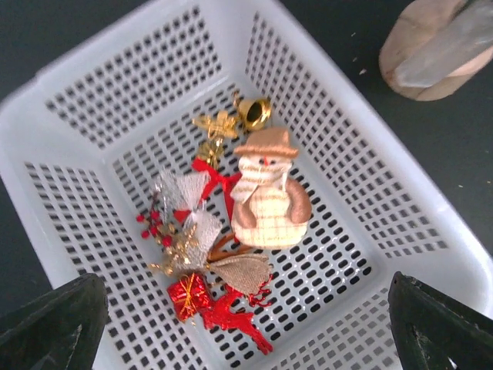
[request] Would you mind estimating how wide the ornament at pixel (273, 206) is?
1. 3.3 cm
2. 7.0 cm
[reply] 2.
